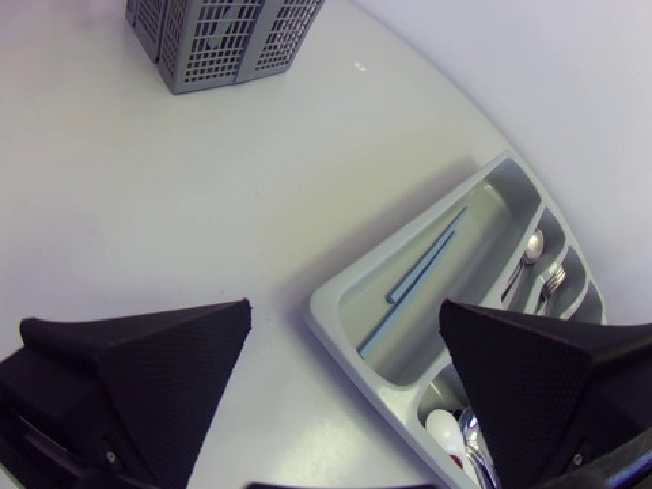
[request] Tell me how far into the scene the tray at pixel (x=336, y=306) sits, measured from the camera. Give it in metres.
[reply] 0.174 m
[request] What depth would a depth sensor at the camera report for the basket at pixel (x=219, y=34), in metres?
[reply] 0.196 m
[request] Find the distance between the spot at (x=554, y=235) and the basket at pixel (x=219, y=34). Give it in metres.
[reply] 0.450 m
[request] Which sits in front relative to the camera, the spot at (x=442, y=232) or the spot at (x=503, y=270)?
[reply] the spot at (x=503, y=270)
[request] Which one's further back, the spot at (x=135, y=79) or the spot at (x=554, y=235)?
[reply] the spot at (x=554, y=235)
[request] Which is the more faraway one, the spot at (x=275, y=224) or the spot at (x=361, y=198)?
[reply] the spot at (x=361, y=198)
